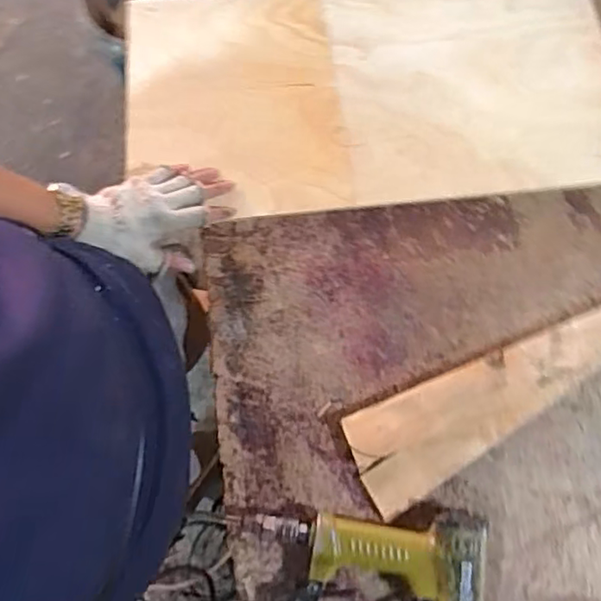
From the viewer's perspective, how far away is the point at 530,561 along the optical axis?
2.041 ft

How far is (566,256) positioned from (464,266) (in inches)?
4.71

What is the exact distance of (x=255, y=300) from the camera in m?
0.67

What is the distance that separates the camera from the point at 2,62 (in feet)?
5.06

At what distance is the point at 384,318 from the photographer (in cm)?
66.8

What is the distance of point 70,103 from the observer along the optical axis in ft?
4.91

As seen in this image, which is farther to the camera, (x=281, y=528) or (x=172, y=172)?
(x=172, y=172)

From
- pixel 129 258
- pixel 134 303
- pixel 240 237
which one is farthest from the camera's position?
pixel 240 237

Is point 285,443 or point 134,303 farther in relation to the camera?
point 285,443

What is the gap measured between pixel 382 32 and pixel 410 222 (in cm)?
26.9

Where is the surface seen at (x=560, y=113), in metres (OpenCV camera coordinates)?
(0.332, -0.238, 0.696)

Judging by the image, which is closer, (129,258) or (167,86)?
(129,258)

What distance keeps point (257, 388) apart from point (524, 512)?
297 millimetres

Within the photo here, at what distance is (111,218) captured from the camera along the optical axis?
0.61m

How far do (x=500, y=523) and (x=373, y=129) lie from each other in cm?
45.2

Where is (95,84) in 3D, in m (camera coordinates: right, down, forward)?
(-0.548, -0.579, 1.466)

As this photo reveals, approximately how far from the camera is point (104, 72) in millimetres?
1456

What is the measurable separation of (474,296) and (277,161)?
0.29 meters

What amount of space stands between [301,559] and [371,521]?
0.08 m

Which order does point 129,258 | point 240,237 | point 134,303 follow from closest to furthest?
point 134,303, point 129,258, point 240,237

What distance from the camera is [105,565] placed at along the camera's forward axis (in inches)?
18.14

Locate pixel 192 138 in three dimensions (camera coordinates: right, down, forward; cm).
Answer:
(-13.6, -20.6, 70.4)

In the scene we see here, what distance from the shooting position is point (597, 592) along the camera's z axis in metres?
0.61
